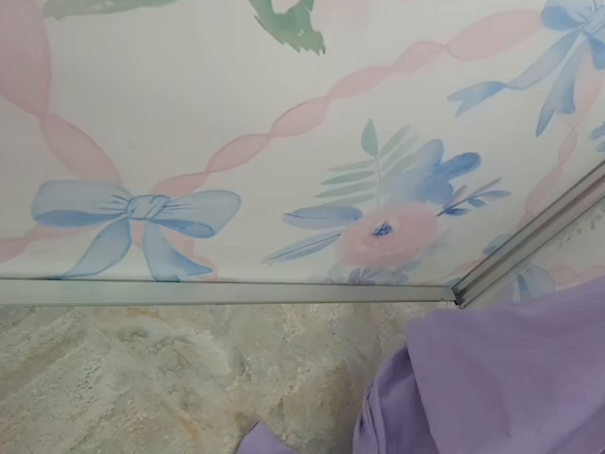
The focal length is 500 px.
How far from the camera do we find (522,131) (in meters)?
0.496

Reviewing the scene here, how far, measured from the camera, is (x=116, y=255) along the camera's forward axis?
1.563 feet

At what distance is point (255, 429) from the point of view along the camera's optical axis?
1.511 ft

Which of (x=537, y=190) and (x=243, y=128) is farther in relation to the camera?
(x=537, y=190)

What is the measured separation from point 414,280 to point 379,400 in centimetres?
29.5

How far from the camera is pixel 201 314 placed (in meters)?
0.499

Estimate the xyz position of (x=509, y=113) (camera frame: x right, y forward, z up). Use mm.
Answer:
(206, 466, 106)

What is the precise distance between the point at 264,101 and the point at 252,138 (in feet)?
0.119

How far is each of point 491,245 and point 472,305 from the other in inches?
4.68

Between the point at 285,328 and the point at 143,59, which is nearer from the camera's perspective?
the point at 143,59

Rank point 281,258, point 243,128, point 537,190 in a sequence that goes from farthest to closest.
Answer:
point 537,190, point 281,258, point 243,128

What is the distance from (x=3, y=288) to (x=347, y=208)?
27.8cm

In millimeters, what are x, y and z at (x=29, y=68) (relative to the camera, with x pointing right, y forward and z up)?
(-144, 322, 83)

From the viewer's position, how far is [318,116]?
40.7 cm

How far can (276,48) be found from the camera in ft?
1.139

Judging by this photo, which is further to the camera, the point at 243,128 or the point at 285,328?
the point at 285,328

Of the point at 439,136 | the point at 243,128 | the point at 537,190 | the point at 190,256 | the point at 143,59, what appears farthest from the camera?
the point at 537,190

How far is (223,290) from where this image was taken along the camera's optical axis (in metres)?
0.535

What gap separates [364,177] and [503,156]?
0.550 ft

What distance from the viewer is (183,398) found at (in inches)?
17.65

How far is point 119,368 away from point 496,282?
522 millimetres

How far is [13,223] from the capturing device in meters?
0.415

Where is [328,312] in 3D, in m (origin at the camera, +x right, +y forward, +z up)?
(0.035, 0.580, -0.089)
